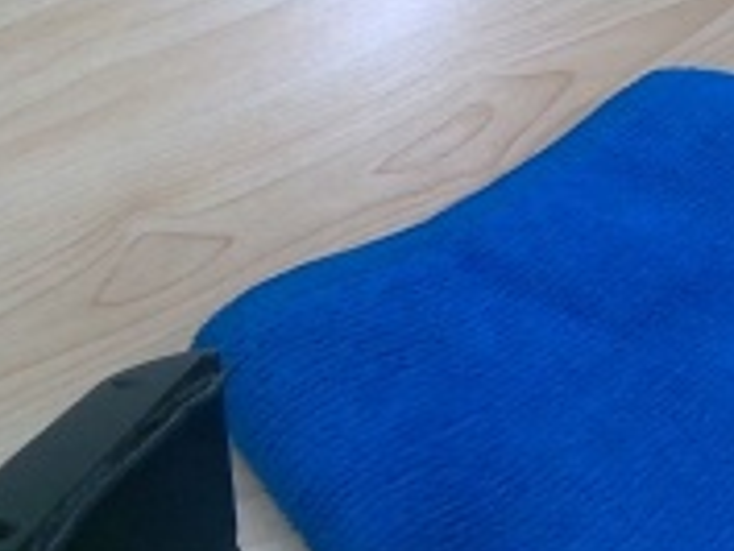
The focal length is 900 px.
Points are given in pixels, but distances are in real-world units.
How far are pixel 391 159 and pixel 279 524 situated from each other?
93mm

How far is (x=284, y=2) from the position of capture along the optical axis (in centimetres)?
25.2

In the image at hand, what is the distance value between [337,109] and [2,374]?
9.8 cm

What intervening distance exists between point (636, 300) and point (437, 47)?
0.094m

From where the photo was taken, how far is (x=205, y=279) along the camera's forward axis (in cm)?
20.0

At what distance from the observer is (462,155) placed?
0.720 ft

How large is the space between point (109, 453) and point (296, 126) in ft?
0.520

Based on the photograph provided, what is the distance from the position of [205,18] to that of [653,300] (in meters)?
0.139

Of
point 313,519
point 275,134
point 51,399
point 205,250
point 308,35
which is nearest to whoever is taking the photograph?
point 313,519

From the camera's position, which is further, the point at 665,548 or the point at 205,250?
the point at 205,250

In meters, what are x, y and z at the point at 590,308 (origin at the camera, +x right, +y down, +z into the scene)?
(0.047, 0.007, 0.185)

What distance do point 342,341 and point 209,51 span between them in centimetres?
10.8

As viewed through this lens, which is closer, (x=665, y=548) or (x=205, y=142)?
(x=665, y=548)

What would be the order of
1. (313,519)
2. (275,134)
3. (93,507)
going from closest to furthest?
(93,507) < (313,519) < (275,134)

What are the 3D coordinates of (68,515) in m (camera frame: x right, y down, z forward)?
(-0.021, 0.017, 0.067)

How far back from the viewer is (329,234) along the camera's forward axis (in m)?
0.206

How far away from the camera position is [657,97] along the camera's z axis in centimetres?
20.6

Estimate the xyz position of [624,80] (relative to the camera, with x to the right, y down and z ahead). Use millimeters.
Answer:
(68, -51, 235)

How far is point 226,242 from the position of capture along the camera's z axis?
0.205m

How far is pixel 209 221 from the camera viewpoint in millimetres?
208

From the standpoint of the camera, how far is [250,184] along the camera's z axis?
0.215 meters

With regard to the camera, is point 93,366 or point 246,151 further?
point 246,151

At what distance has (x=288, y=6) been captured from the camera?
0.251m
